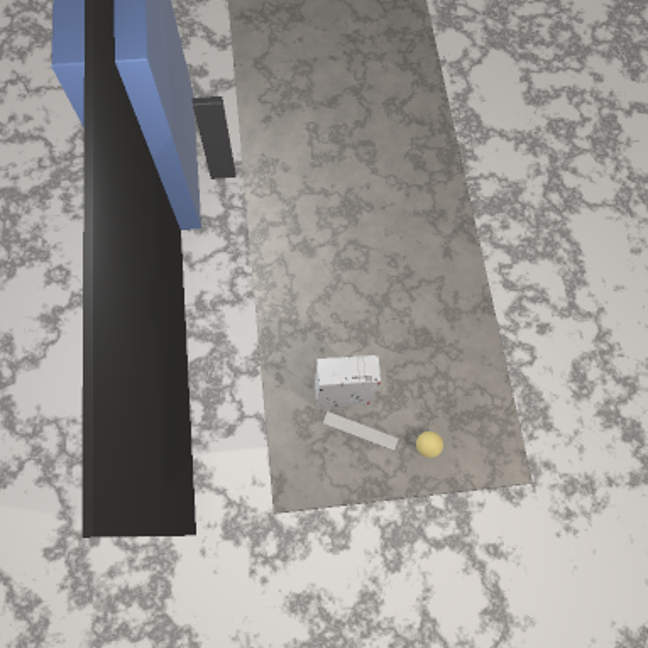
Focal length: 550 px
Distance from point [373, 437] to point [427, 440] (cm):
11.9 centimetres
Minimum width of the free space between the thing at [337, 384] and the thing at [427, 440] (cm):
12.8 centimetres
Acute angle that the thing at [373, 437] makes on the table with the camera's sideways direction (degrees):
21°
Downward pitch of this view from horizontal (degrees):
68°
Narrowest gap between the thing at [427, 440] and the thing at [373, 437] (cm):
4.0 centimetres
